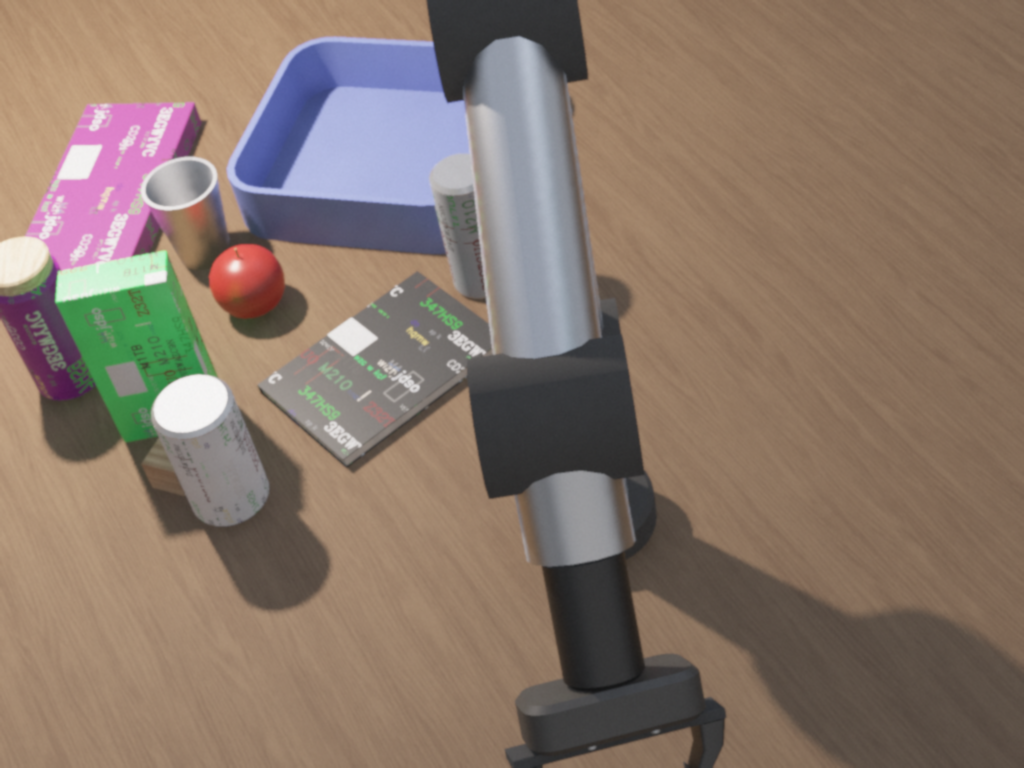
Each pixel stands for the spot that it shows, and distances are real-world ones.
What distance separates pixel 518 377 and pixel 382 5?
1115 mm

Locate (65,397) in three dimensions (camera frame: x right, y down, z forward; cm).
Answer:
(-39.9, 1.2, 152.0)

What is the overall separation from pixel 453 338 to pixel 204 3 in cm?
64.2

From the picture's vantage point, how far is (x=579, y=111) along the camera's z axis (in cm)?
169.4

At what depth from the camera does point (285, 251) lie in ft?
5.32

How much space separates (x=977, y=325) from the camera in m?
1.43

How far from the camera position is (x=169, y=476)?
141.9 cm

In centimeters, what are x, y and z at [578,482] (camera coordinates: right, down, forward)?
(3.3, 4.9, 83.8)

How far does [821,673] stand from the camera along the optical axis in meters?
1.24

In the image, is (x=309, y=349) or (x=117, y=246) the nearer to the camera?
(x=309, y=349)

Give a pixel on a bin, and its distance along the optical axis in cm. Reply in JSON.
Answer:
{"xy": [349, 147], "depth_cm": 170.4}

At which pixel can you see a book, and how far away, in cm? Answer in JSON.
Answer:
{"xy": [379, 368], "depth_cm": 148.4}

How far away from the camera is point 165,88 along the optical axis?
1819 millimetres

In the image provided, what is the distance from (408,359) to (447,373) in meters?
0.04

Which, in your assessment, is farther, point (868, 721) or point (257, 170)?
point (257, 170)

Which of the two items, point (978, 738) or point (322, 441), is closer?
point (978, 738)

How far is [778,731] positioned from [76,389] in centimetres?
69.7

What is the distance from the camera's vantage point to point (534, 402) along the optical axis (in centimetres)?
82.8

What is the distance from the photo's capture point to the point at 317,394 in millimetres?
1474
